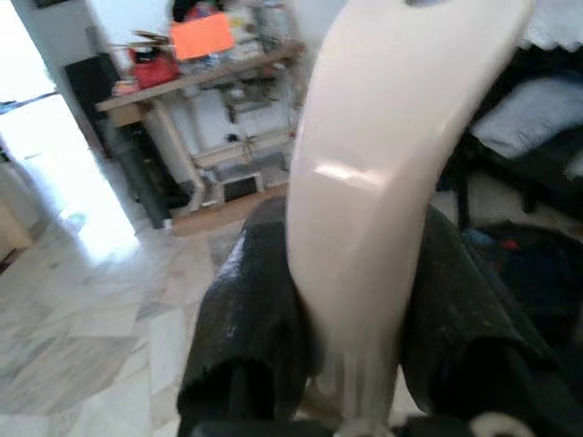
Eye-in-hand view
Can you tell how much farther the camera is from the spot at (154, 366) than from the spot at (540, 249)? -> 31.7 cm
Give the depth of the spot at (89, 413) relative to the camera. -> 105.4 cm
The spot at (371, 394) vs the spot at (557, 143), which is nearer the lens? -> The spot at (371, 394)
Range to the spot at (568, 111)? -> 81.7 cm
how far is the spot at (154, 366) from the spot at (544, 127) in real life -> 124.0 cm
Measure the spot at (568, 111) to the spot at (89, 413), straight line. -> 145.6 cm
How far away does the spot at (544, 127) sit from the point where this was shot? -> 82.1 cm
